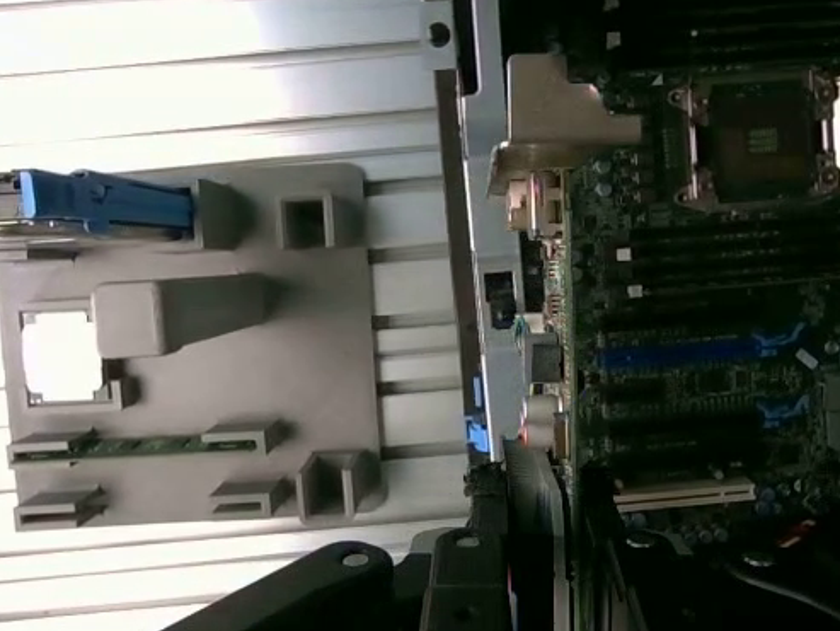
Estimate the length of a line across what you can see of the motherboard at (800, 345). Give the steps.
Physical size: about 25.9 cm
Opposite edges: (755, 65), (826, 506)
Size in the image = sqrt((826 - 755)^2 + (506 - 65)^2) = 447 px
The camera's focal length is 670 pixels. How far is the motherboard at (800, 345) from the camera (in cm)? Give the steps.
Distance = focal length * physical size / size in the image = 670 * 25.9 / 447 = 38.8 cm
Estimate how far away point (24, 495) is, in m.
0.399
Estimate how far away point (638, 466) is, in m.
0.389
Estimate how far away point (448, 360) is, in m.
0.403
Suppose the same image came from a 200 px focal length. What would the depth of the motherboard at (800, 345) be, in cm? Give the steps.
Distance = focal length * physical size / size in the image = 200 * 25.9 / 447 = 11.6 cm
